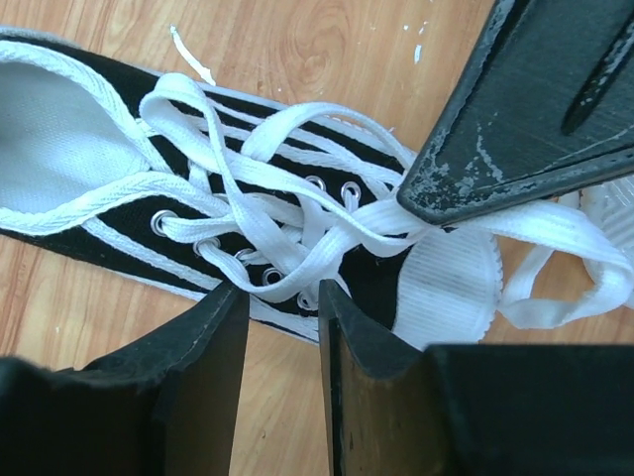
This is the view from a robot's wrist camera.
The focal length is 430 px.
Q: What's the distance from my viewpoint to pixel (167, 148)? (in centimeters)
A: 12.8 cm.
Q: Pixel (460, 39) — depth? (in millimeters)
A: 206 mm.
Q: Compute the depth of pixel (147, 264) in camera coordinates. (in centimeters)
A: 13.2 cm.
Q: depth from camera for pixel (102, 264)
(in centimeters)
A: 13.4 cm.
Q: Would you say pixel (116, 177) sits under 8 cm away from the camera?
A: Nope.
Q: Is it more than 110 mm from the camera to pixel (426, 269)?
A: Yep.
